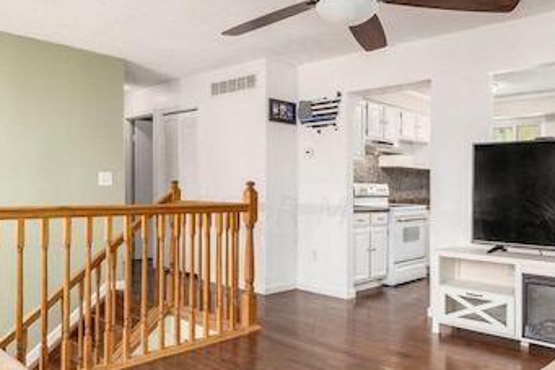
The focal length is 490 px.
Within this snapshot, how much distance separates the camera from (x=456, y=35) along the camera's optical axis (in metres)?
4.22

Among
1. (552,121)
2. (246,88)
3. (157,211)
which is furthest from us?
(552,121)

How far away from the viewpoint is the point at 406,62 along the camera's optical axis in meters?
4.56

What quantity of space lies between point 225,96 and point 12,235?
102 inches

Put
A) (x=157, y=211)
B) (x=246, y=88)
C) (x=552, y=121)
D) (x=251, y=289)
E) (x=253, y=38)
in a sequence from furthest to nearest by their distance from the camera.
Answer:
(x=552, y=121), (x=246, y=88), (x=253, y=38), (x=251, y=289), (x=157, y=211)

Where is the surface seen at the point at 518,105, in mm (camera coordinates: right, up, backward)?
(3501, 1144, -7042)

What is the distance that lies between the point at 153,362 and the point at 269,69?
3272 mm

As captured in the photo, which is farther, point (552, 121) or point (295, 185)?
point (552, 121)

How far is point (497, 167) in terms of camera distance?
378 cm

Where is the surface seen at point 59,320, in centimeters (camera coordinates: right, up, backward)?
(-206, -129, -462)

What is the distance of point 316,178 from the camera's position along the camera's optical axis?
5312mm

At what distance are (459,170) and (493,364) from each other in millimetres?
1682

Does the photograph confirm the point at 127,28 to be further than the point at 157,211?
Yes

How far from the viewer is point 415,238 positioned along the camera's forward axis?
5.95m

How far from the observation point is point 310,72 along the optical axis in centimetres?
541

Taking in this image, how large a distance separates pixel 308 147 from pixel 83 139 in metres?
2.34

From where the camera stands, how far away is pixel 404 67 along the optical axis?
4576 mm

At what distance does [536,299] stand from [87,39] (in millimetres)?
4400

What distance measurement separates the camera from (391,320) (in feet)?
13.6

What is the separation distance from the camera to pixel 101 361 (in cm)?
391

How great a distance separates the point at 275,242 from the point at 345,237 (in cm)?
78

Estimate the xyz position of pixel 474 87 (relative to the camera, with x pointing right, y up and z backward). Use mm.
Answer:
(1660, 813, -4098)

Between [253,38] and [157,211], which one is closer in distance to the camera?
[157,211]
